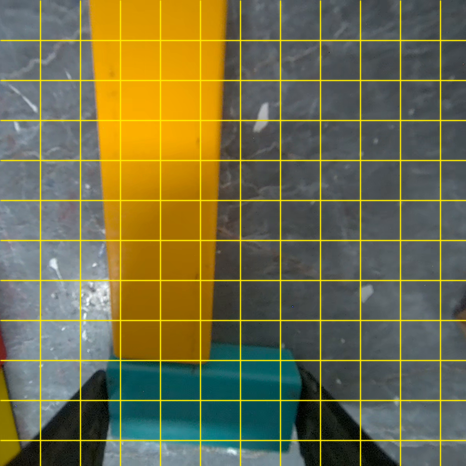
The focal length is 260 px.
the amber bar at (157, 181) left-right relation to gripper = Left
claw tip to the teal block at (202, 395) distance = 0.015 meters
